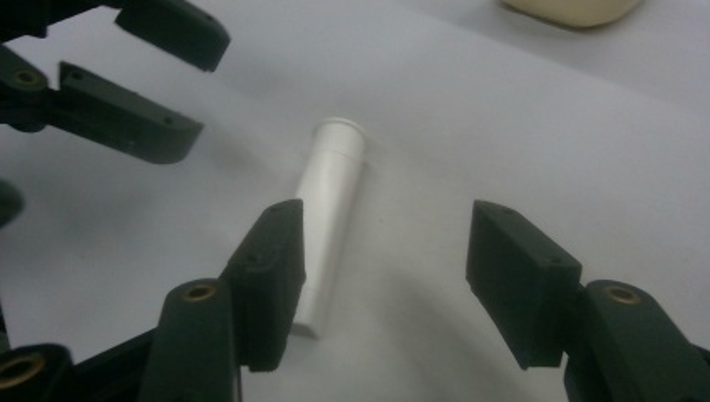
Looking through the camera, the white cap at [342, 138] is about 158mm away.
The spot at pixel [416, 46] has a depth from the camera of 231mm.
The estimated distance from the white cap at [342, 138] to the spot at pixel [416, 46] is 112mm.
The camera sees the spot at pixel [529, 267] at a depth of 72mm.
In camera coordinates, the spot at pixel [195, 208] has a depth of 176mm.
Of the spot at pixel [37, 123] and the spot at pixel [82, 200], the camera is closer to the spot at pixel [37, 123].
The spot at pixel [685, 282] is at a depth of 127mm.
